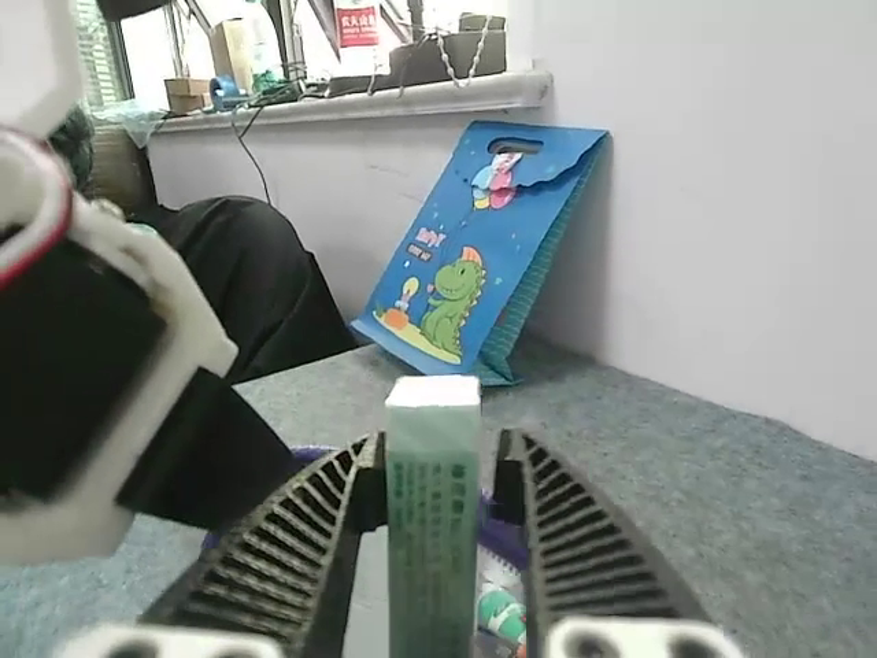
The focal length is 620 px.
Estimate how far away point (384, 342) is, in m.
0.624
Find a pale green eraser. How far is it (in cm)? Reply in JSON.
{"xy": [432, 550], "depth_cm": 12.1}
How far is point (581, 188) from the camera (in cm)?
54.9
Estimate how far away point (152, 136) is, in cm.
201.7
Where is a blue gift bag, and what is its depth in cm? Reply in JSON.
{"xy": [473, 247], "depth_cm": 59.4}
